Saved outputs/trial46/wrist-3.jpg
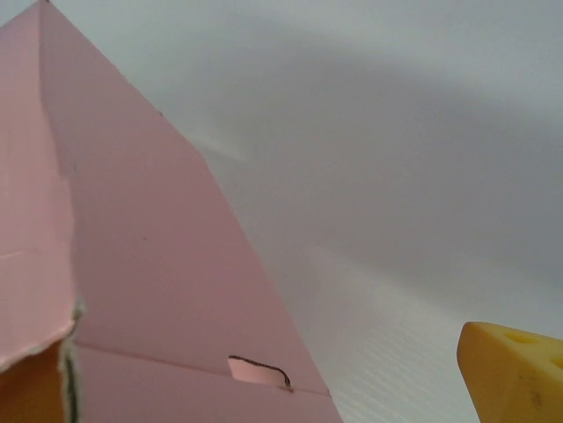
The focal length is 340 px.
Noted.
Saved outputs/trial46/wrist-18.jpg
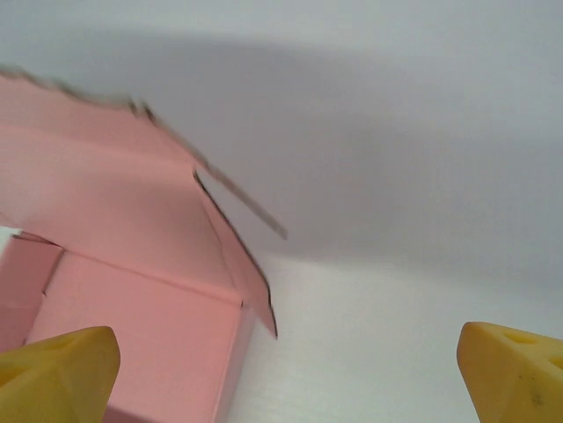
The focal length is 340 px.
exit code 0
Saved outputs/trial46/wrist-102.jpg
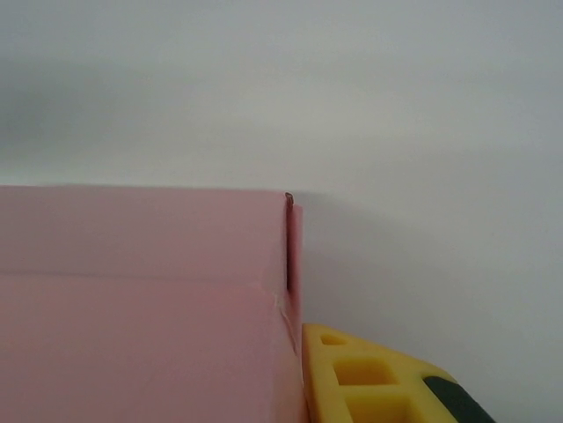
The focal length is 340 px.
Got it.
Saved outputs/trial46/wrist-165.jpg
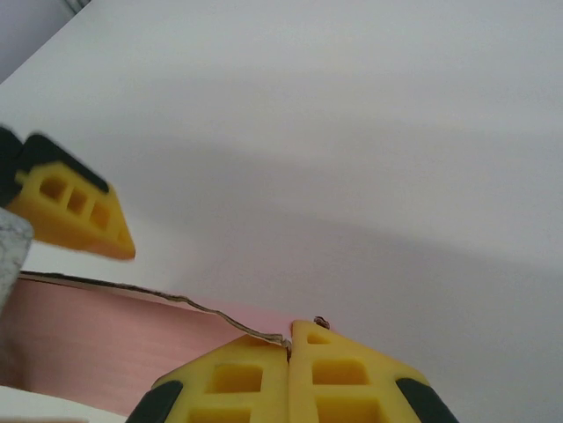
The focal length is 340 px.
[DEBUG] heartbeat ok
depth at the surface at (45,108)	45.4 centimeters.
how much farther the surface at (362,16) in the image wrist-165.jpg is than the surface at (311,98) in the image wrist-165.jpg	5.4 centimeters.
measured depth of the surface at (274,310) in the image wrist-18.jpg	21.2 centimeters.
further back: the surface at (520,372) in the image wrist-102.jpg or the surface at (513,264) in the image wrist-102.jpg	The surface at (513,264) in the image wrist-102.jpg.
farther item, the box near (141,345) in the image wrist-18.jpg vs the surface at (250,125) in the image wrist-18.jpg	The surface at (250,125) in the image wrist-18.jpg.
